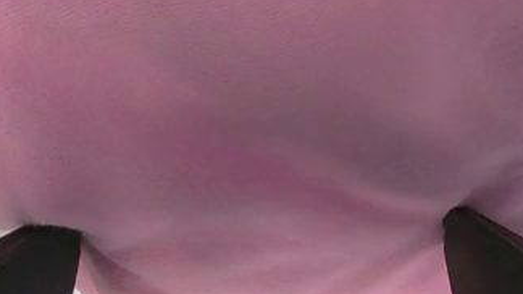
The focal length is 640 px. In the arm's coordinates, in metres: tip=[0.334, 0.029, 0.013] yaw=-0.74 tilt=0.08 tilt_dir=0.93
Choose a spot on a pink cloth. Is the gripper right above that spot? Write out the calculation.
Pink cloth: pixel (226, 12)
Spot straight below the gripper: (260, 220)
Error right in the picture: about -0.005 m
Error up in the picture: about 0.062 m
Picture right, in the arm's axes = (cos(yaw), sin(yaw)) = (cos(-0.74), sin(-0.74)) = (0.738, -0.674)
Picture up, in the arm's axes = (-sin(yaw), cos(yaw)) = (0.674, 0.738)
Move = error right * picture right + error up * picture up = -0.005 * (0.738, -0.674) + 0.062 * (0.674, 0.738) = (0.038, 0.049) m
Target = tip + move = (0.334, 0.029) + (0.038, 0.049) = (0.372, 0.078) m
Distance to move = sqrt(0.038^2 + 0.049^2) = 0.062 m
Lined up (within 0.02 m)? 0.062 >= 0.02, so no
